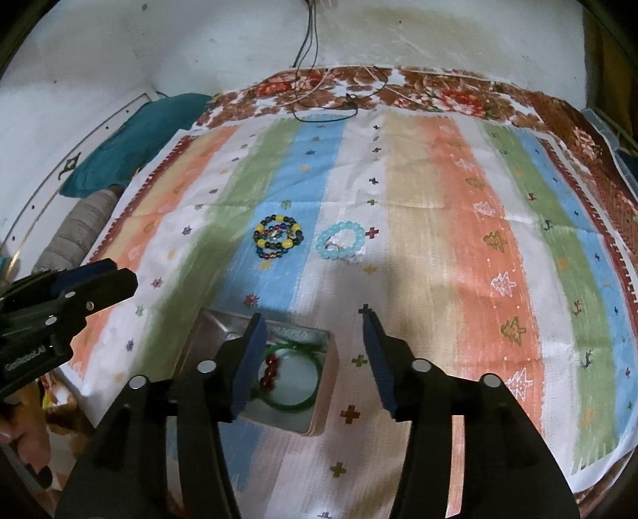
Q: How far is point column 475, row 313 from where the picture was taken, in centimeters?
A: 24.3 centimeters or so.
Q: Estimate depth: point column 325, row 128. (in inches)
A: 22.0 inches.
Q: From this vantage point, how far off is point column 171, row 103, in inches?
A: 28.8 inches or so.
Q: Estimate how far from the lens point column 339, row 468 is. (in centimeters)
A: Looks like 16.7 centimeters.
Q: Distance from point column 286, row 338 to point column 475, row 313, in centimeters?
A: Best guess: 22.0 centimeters.
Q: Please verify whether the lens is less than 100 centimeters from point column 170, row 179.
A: yes
